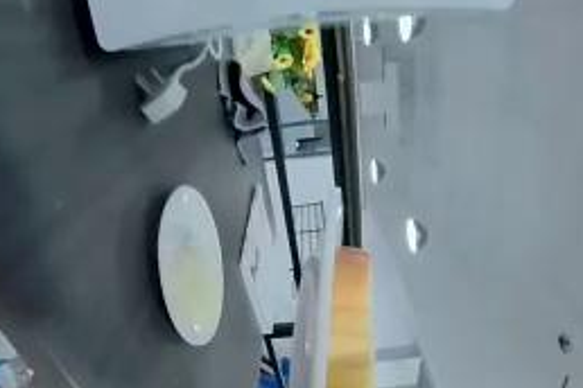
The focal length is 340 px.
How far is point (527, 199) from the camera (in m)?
3.652
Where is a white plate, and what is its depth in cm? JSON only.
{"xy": [193, 265], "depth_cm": 33.3}
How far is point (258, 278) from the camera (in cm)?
62.4
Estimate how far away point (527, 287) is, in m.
3.844
